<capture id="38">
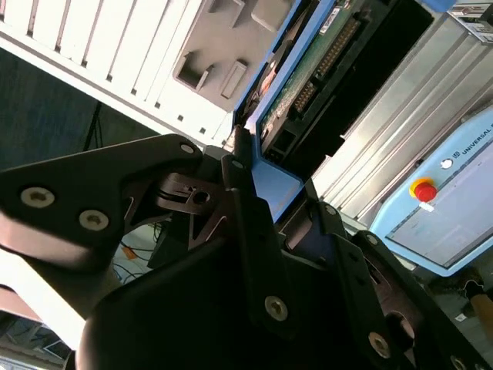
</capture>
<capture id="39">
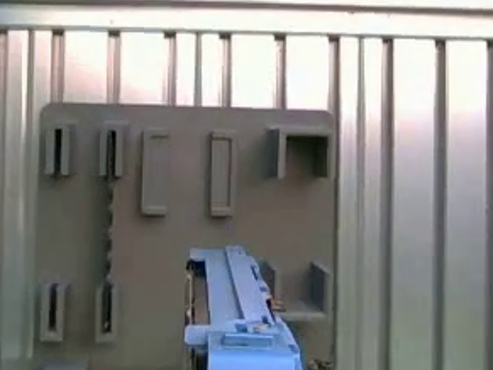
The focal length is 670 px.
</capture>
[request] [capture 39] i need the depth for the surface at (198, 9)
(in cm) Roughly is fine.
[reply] about 47 cm
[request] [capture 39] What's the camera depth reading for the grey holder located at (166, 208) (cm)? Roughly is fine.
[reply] about 46 cm
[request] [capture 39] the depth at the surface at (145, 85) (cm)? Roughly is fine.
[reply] about 47 cm
